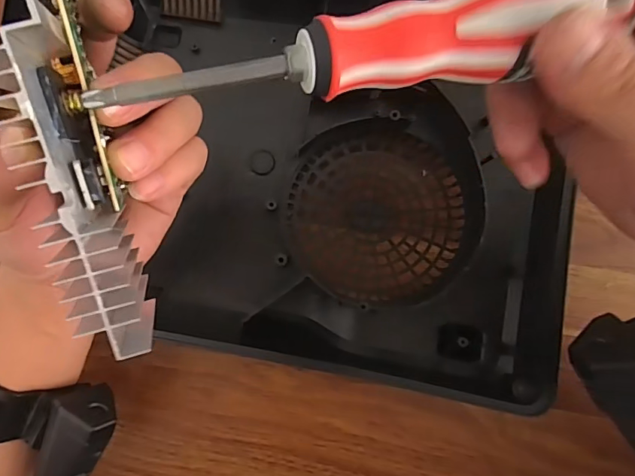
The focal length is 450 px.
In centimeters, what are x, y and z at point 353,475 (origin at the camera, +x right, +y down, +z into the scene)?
(2.4, 17.0, 32.5)

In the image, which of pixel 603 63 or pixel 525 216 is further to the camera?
pixel 525 216

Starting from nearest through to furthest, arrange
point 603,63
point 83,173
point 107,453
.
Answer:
1. point 83,173
2. point 603,63
3. point 107,453

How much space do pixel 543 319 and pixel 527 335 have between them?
0.015 m

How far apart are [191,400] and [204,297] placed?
80mm

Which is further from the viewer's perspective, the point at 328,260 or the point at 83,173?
the point at 328,260

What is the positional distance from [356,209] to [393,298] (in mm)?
68

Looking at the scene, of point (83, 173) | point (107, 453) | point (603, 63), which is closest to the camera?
point (83, 173)

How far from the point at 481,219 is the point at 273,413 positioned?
197mm

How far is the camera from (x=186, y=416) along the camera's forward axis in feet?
1.048

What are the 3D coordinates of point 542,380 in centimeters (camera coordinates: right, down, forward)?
(13.1, 8.6, 29.1)

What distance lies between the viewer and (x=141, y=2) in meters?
0.328

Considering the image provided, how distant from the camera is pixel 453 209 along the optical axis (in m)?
0.339

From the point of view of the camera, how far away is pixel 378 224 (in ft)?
1.094

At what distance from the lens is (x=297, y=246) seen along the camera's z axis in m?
0.323

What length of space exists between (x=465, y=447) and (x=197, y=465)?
19.1 centimetres

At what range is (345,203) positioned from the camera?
1.091 ft

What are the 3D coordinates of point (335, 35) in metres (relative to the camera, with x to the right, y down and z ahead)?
(0.005, -0.062, 0.139)

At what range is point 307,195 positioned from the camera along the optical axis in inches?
13.03

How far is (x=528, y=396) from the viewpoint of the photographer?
29.1cm

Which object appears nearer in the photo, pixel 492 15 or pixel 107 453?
pixel 492 15

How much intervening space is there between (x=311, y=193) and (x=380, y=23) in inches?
7.56

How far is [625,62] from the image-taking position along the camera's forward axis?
0.482 feet
